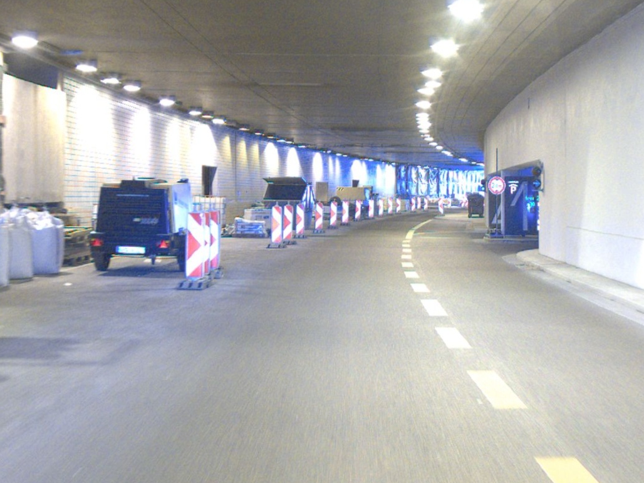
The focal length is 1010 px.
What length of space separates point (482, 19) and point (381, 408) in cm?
1127

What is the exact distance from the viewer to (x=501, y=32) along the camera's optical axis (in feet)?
61.1

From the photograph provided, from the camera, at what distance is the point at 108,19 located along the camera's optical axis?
17.7m

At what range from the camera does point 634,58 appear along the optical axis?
53.1 ft

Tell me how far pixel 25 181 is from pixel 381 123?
2347cm

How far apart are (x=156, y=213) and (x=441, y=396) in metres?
12.2

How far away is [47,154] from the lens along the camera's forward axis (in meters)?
23.1

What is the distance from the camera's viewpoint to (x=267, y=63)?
23893 millimetres

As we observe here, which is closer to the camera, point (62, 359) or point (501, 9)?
point (62, 359)

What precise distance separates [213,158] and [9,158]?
22.2 m

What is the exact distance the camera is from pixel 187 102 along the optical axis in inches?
1351

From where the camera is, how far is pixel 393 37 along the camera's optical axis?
765 inches

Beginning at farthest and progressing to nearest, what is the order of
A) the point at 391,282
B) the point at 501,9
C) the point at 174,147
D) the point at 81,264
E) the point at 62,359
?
1. the point at 174,147
2. the point at 81,264
3. the point at 391,282
4. the point at 501,9
5. the point at 62,359

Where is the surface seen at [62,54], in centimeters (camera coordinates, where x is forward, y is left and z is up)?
(2234, 571, 394)

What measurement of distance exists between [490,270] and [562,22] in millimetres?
5506

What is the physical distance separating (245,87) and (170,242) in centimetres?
1107

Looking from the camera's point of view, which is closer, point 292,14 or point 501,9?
point 501,9

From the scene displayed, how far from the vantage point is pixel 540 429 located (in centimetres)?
678

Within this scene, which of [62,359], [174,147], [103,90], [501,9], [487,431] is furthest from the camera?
[174,147]

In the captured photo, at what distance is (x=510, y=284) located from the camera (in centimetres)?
1775

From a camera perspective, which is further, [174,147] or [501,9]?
[174,147]

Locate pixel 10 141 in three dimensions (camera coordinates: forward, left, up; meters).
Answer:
(20.93, 6.38, 1.95)

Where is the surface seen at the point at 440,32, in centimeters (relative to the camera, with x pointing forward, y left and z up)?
(1880, -223, 373)
